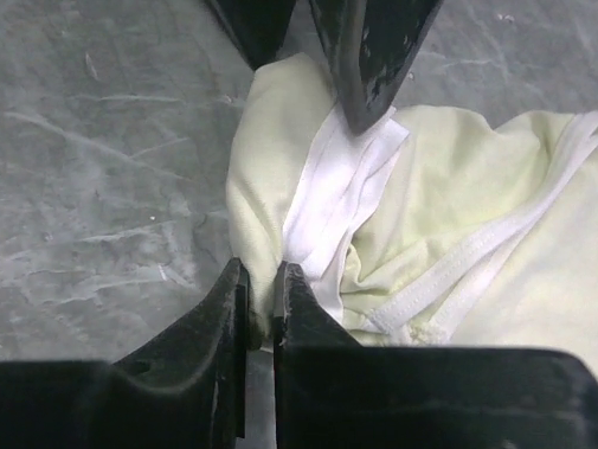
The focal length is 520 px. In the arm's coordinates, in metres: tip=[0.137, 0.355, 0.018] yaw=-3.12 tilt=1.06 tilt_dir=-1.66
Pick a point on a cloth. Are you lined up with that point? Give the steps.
Cloth: at (519, 233)
Where the gripper would land, going straight down: (264, 277)
Gap right in the picture ≈ 0.079 m
Gap up in the picture ≈ 0.013 m
Picture right, in the arm's axes = (cos(yaw), sin(yaw)) = (cos(-3.12), sin(-3.12)) = (-1.000, -0.022)
Picture up, in the arm's axes = (-sin(yaw), cos(yaw)) = (0.022, -1.000)
Move = gap right * picture right + gap up * picture up = 0.079 * (-1.000, -0.022) + 0.013 * (0.022, -1.000) = (-0.079, -0.015) m
Target = tip + move = (0.137, 0.355) + (-0.079, -0.015) = (0.058, 0.340) m
Distance to move = sqrt((-0.079)^2 + (-0.015)^2) = 0.080 m
Lined up (within 0.02 m)? 0.080 >= 0.02, so no
